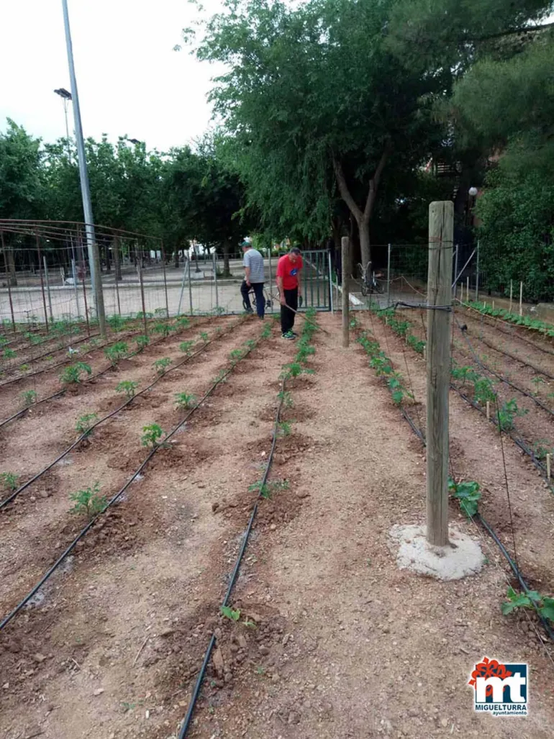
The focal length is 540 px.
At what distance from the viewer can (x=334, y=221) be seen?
2141 centimetres

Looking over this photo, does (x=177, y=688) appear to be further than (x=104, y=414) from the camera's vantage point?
No

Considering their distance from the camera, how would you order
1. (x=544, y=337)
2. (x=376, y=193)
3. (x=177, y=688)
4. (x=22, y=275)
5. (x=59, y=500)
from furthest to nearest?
1. (x=22, y=275)
2. (x=376, y=193)
3. (x=544, y=337)
4. (x=59, y=500)
5. (x=177, y=688)

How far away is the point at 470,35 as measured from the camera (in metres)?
9.55

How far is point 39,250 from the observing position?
9.88 meters

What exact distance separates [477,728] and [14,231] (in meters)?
9.33

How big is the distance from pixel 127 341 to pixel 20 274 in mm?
22526

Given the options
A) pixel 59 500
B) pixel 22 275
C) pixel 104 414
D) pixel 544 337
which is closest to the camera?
pixel 59 500

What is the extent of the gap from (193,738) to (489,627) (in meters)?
1.40

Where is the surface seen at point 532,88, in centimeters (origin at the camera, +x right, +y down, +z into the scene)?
(354, -390, 745)

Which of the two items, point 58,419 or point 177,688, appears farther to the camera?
point 58,419

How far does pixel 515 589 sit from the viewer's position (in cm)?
273

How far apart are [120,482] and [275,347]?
515cm

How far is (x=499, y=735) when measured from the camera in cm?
198

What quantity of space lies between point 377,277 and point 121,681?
17289mm

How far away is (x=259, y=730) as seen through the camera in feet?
6.64

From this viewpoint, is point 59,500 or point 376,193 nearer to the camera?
point 59,500

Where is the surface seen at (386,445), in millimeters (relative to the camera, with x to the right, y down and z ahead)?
(939, 657, 4633)

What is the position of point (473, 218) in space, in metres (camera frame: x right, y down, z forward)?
(7.49, -5.77, 20.55)

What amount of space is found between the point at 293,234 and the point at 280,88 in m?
6.97

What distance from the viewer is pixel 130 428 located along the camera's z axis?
528cm

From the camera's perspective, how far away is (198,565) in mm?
3059

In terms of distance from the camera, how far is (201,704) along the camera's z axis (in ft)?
7.03
